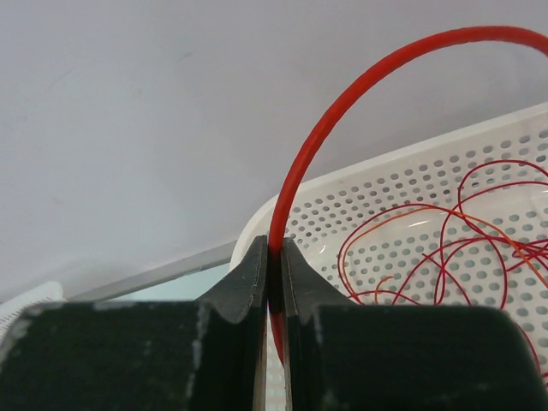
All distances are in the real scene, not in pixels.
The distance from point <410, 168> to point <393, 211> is 5.7 cm.
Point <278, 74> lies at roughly 24.3 cm from the camera.
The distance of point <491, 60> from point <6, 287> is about 71.6 cm.
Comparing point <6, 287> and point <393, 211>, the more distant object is point <6, 287>.
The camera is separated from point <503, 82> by 25.7 cm.
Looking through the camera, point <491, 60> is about 24.2 cm away.
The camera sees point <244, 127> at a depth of 28.3 cm.
